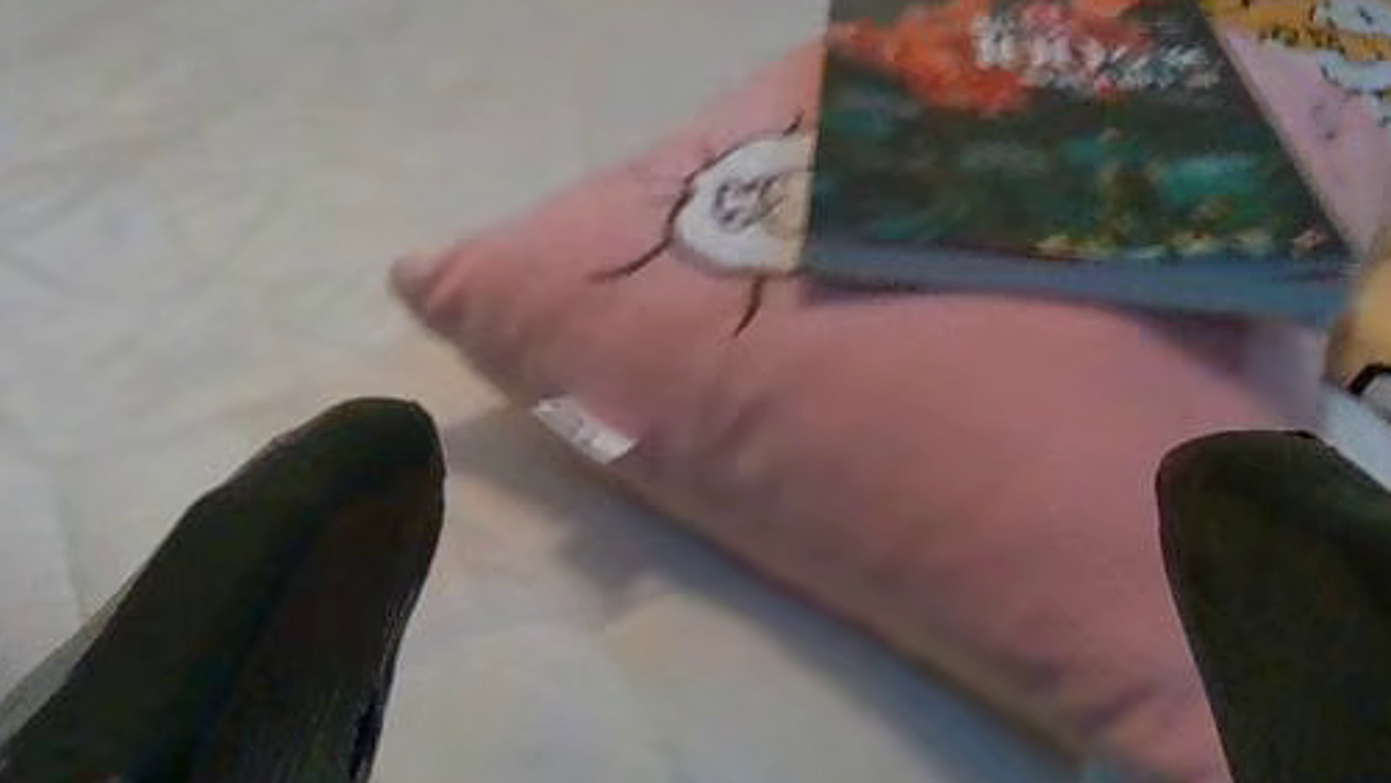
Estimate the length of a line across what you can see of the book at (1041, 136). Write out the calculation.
True span ~ 14.6 cm
Edges: (818, 117), (1305, 159)
Span in pixels = sqrt((1305 - 818)**2 + (159 - 117)**2) = 489 px
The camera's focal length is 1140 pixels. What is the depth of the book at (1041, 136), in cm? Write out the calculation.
Distance = focal length * true span / span in pixels = 1140 * 14.6 / 489 = 34.0 cm
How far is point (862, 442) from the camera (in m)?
0.298
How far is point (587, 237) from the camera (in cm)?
35.1
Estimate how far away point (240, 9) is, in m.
0.840
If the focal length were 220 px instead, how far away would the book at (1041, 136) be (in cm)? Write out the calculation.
Distance = focal length * true span / span in pixels = 220 * 14.6 / 489 = 6.6 cm
